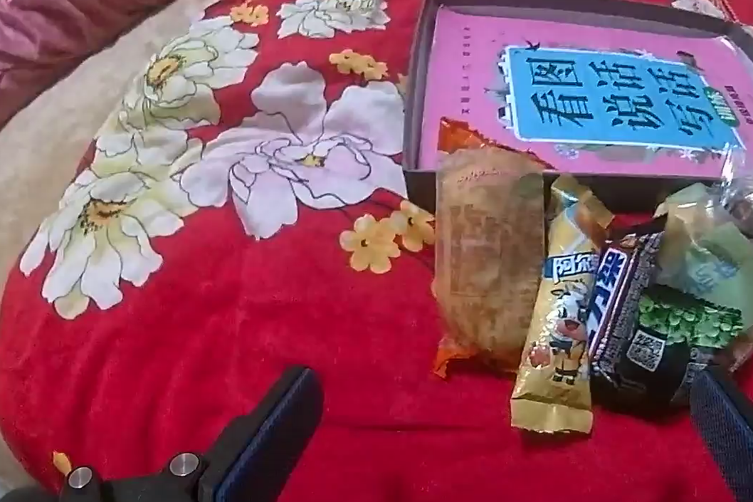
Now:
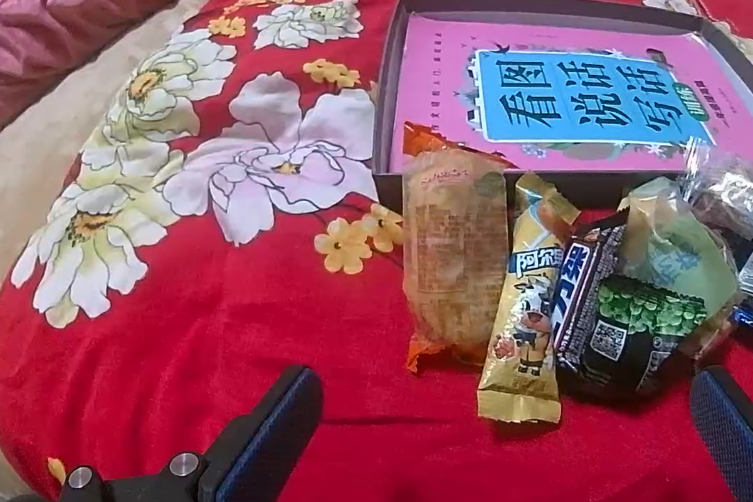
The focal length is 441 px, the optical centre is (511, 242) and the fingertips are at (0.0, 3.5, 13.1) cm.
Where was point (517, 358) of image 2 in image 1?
[553, 367]
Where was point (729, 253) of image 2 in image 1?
out of view
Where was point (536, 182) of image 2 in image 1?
[572, 184]
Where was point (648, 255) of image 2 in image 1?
[685, 264]
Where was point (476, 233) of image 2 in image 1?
[513, 236]
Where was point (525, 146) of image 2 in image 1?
[557, 146]
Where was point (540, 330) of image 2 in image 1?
[576, 338]
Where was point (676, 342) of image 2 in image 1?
[712, 353]
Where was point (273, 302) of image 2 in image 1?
[294, 300]
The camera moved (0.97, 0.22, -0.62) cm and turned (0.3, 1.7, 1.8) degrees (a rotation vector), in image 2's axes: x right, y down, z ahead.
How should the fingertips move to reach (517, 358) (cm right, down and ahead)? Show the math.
Match in image 1: (553, 367)
Lens distortion: small
Without the rotation = (553, 367) rotated by (-0.3, -1.7, -1.8) degrees = (544, 368)
Shift in x = 544 − 517 = 27 px
Pixels from centre = 544 − 511 = 33 px
Depth = (focal length × move right − pixels from centre × move ahead) / shift = (441 × 0.97 − 33 × (-0.62)) / 27 = (427.77 − (-20.46)) / 27 = 448.23 / 27 = 16.6 cm
Right of the camera ≈ 0.3 cm
Down from the camera ≈ 4.5 cm
From the fingertips = (right, down, depth) − fingertips = (0.3, 4.5, 16.6) − (0.0, 3.5, 13.1) = (0.3, 1.0, 3.5) cm
If I closed now, would that point be between the fingertips? no
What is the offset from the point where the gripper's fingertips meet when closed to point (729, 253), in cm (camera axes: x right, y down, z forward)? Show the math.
Match in image 1: out of view, so can't triangulate
Depth by eye ≈ 18.0 cm
Right of the camera ≈ 9.8 cm
Down from the camera ≈ 0.5 cm
From the fingertips = (right, down, depth) − fingertips = (9.8, 0.5, 18.0) − (0.0, 3.5, 13.1) = (9.8, -3.0, 4.9) cm
If I closed now, would that point be between the fingertips? no
